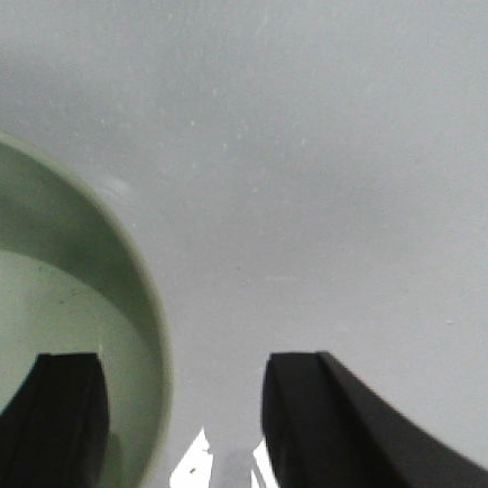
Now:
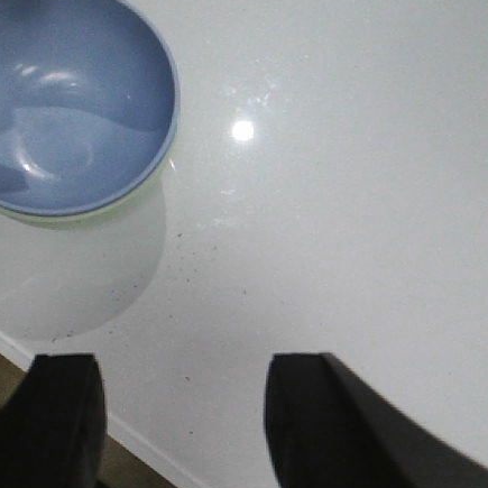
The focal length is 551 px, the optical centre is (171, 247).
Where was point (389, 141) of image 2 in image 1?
out of view
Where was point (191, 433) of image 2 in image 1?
out of view
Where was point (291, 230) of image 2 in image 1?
hidden
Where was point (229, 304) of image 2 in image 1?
out of view
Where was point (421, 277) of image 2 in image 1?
out of view
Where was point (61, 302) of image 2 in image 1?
out of view
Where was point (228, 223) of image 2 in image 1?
hidden
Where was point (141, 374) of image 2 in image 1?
out of view
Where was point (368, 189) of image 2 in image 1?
out of view
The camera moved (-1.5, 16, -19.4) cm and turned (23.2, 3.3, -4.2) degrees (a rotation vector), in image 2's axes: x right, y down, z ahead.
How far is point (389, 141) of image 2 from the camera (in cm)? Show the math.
Match in image 1: out of view, so can't triangulate
Depth by eye ≈ 36.9 cm
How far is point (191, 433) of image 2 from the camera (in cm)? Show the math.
Match in image 1: out of view, so can't triangulate
Depth by eye ≈ 30.7 cm
